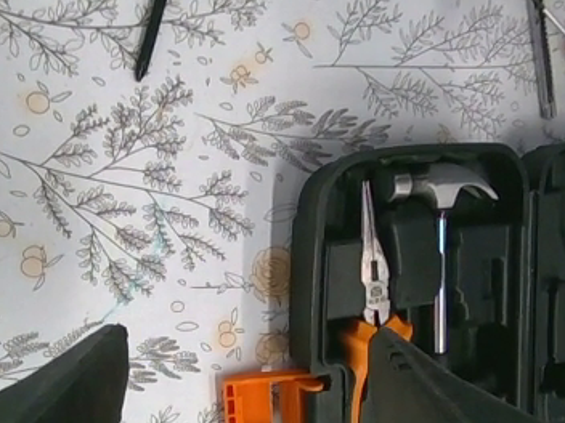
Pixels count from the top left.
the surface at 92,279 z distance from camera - 27 centimeters
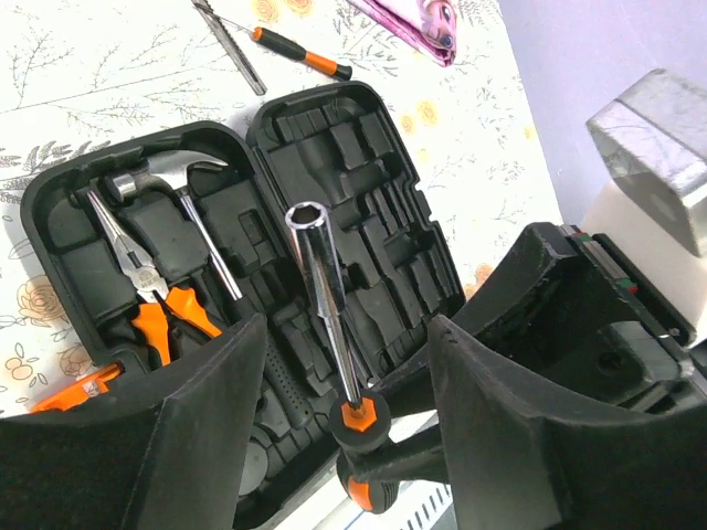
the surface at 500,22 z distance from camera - 62 centimeters
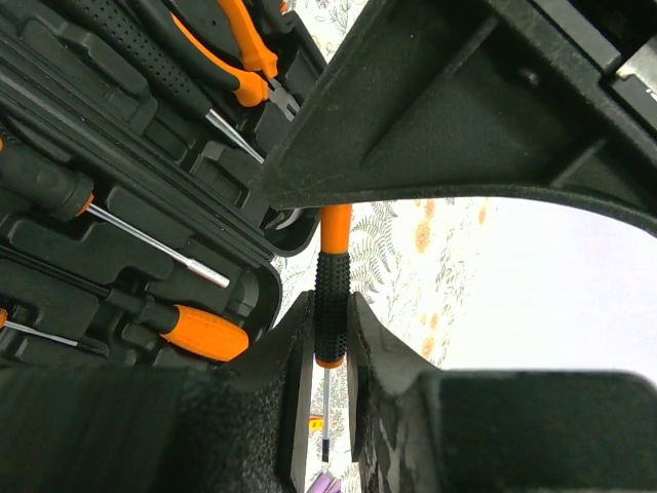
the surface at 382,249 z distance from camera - 46 centimeters
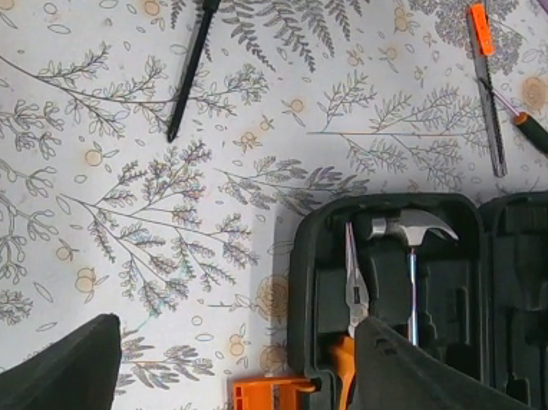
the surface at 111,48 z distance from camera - 31 centimeters
